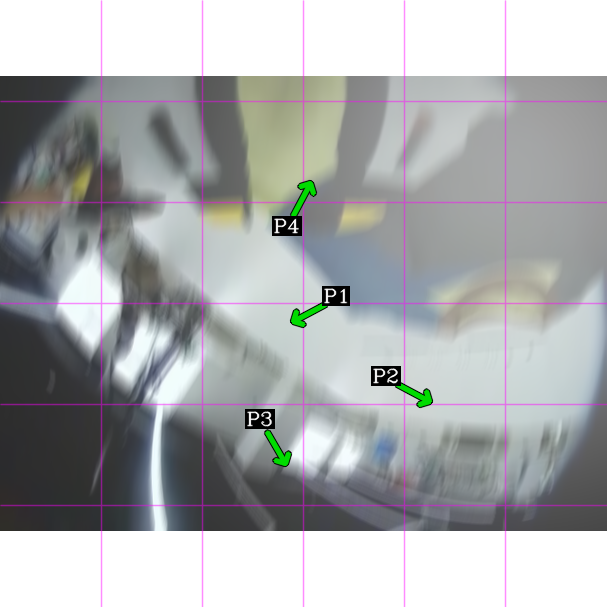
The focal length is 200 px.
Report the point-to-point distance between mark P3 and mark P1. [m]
Around 5.823 m, point to point.
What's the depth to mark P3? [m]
About 4.331 m.
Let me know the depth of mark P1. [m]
0.375 m from the camera.
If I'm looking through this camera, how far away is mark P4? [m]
0.137 m or so.
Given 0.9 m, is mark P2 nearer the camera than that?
yes
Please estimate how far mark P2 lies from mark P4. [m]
0.499 m or so.
